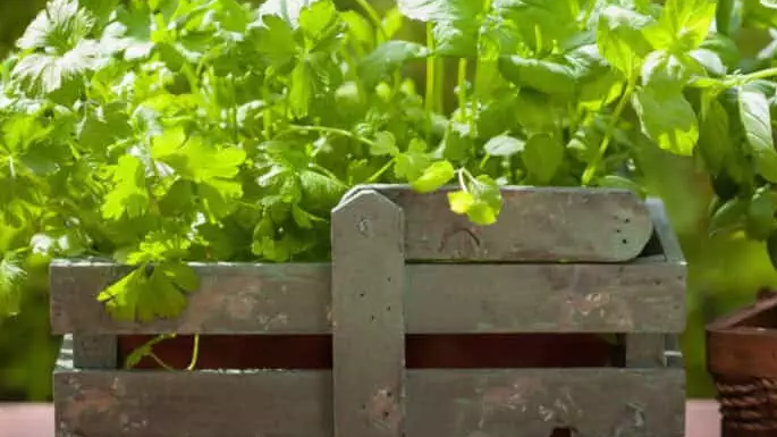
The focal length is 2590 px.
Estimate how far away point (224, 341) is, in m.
1.26
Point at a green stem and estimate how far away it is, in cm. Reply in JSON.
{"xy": [431, 61], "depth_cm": 127.9}
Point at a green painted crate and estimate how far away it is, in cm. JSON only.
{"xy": [386, 396], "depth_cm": 123.4}
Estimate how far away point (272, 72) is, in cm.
124.9
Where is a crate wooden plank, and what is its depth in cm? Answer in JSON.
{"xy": [313, 405], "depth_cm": 123.9}
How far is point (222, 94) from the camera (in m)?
1.28
